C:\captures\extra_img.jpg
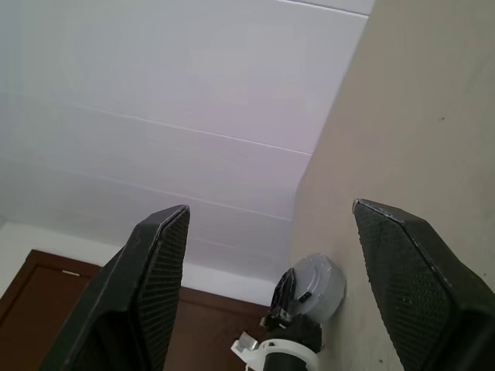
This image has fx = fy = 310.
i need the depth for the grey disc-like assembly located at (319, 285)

34.6 centimetres

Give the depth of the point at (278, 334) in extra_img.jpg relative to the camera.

32.5 centimetres

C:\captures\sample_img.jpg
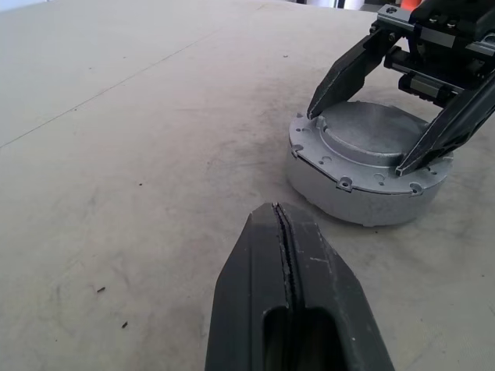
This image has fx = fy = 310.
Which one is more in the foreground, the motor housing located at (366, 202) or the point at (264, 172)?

the motor housing located at (366, 202)

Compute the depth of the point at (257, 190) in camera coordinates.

18.7 centimetres

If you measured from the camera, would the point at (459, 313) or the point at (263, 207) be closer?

the point at (263, 207)

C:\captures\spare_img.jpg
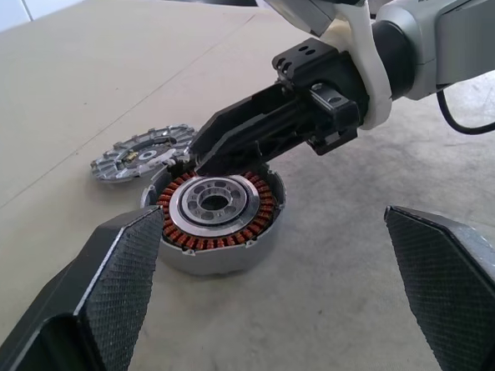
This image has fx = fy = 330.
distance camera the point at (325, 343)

16.2 centimetres

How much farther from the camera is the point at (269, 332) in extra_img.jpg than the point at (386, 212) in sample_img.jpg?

18.3 centimetres

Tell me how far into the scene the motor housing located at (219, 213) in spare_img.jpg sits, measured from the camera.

20.5 centimetres

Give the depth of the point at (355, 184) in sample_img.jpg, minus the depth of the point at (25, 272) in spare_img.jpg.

-4.6 centimetres

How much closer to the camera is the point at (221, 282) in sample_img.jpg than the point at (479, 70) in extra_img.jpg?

12.8 centimetres

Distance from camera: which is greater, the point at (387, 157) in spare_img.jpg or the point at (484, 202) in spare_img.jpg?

the point at (387, 157) in spare_img.jpg

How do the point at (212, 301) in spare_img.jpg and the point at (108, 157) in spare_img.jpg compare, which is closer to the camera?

the point at (212, 301) in spare_img.jpg

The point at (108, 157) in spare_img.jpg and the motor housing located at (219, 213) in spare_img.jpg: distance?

13.0 centimetres

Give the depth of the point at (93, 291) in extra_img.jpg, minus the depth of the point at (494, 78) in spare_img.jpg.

-30.4 centimetres

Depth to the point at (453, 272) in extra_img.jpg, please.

6.2 centimetres

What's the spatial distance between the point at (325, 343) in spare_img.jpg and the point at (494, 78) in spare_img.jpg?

36.9 centimetres

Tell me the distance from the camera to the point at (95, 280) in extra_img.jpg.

6.3 centimetres

